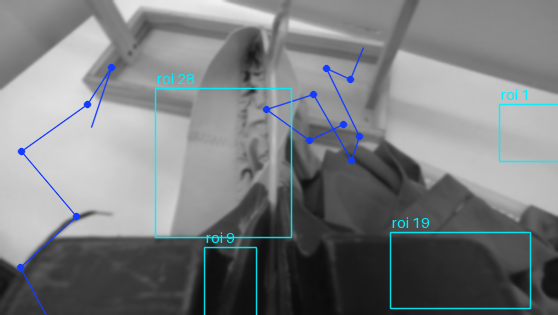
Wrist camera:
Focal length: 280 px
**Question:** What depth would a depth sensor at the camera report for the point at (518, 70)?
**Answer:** approx. 589 mm

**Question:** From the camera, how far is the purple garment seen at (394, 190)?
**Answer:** approx. 348 mm

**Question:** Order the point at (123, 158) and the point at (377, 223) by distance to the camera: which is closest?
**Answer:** the point at (377, 223)

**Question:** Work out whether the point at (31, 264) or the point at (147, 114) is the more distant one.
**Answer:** the point at (147, 114)

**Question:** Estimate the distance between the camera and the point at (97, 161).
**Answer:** approx. 507 mm

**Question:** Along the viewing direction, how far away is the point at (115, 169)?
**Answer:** approx. 499 mm

